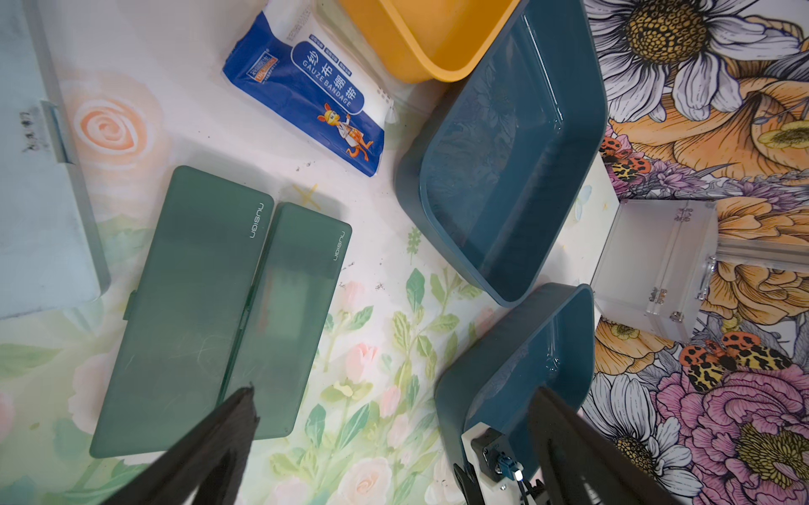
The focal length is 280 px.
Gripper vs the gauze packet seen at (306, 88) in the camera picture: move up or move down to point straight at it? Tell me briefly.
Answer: Direction: up.
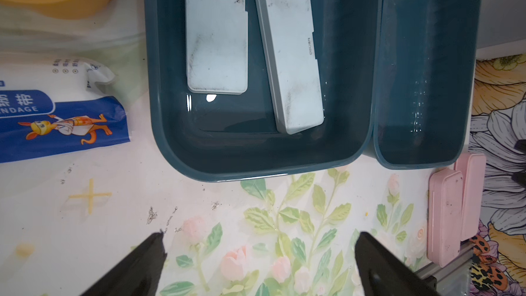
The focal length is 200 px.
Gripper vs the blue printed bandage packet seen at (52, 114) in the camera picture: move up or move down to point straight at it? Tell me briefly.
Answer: Direction: up.
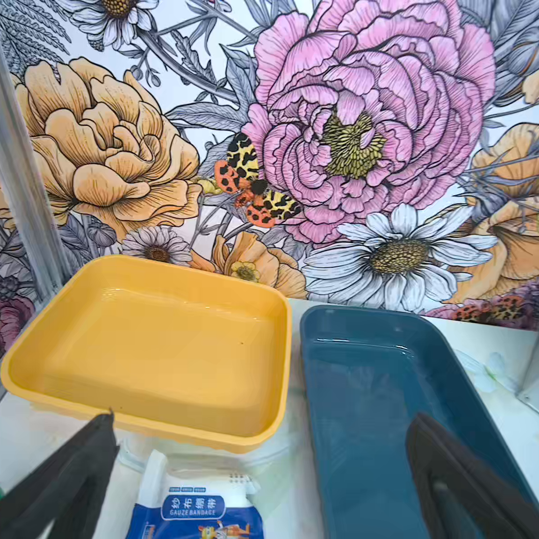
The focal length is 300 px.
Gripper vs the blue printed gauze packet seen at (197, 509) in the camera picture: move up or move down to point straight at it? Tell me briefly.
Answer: Direction: down.
